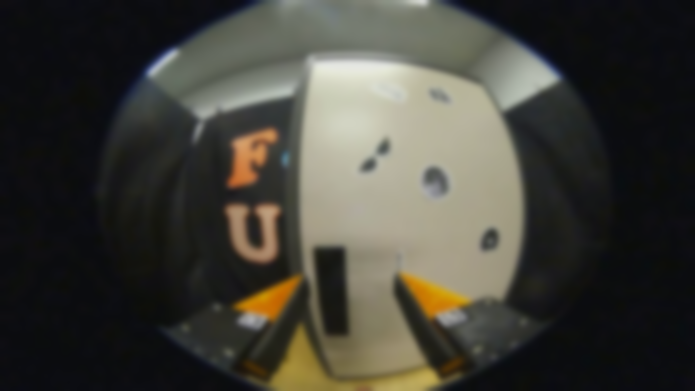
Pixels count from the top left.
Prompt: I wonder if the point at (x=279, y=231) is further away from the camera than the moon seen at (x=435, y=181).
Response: yes

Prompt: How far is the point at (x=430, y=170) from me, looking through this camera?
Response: about 19.8 centimeters

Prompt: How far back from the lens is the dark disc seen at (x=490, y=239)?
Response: about 19.4 centimeters

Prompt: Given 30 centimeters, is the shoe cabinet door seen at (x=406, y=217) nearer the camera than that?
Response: yes

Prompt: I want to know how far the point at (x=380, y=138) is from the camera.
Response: about 19.9 centimeters

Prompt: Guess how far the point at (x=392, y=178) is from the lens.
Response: about 19.6 centimeters

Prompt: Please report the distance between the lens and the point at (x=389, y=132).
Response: about 20.0 centimeters

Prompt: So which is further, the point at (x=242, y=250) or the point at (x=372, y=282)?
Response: the point at (x=242, y=250)

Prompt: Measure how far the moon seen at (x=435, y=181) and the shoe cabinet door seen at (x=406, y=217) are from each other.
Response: about 6.2 centimeters

